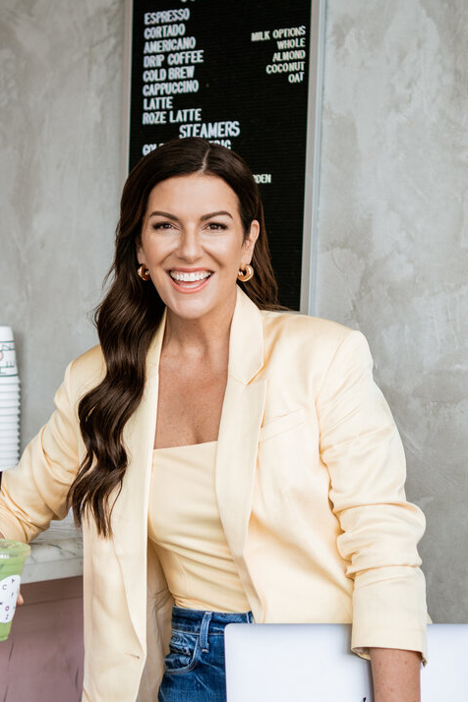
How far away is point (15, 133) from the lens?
9.55ft

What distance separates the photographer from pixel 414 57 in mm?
2196

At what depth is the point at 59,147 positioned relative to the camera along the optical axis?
9.24 feet

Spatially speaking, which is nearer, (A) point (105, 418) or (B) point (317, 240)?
(A) point (105, 418)

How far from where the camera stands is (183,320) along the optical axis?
6.29 ft

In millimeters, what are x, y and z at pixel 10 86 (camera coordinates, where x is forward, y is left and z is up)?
(2919, 563, 667)

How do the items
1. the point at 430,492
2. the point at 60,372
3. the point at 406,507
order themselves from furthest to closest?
the point at 60,372 → the point at 430,492 → the point at 406,507

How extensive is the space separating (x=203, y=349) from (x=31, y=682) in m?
0.92

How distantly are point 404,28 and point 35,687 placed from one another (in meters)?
1.51

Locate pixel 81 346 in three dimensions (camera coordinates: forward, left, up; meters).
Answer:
(2.78, 0.37, 0.01)

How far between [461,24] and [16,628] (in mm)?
1457

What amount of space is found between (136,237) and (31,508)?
492 mm

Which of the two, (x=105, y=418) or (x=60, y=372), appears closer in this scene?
(x=105, y=418)

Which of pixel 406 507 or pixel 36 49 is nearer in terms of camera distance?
pixel 406 507

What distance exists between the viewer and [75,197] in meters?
2.78

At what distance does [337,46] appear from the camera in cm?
231

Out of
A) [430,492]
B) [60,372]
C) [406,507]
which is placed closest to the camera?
[406,507]

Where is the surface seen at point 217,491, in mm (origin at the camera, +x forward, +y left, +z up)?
(1705, 24, -205)

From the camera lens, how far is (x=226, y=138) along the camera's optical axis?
2.48 metres

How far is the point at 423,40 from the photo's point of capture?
218cm

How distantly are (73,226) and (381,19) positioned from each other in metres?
0.93

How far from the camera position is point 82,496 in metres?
1.83

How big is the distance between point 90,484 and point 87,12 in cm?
138
